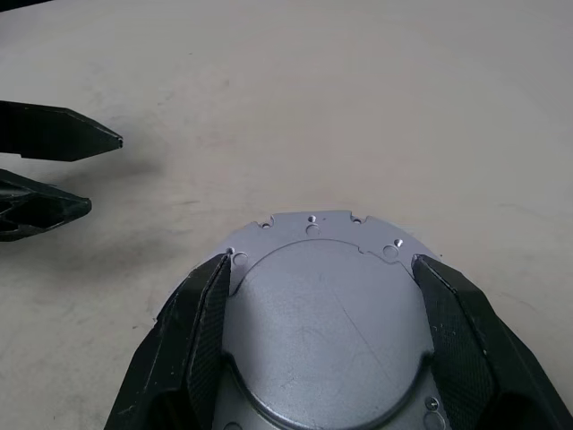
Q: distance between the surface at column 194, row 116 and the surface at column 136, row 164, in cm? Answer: about 5.4cm
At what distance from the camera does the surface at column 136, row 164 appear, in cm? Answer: about 20.0cm
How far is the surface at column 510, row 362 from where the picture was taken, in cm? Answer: about 6.4cm
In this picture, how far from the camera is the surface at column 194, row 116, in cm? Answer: about 23.3cm
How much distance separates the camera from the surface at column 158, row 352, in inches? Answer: about 2.6in
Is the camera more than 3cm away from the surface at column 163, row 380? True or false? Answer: true
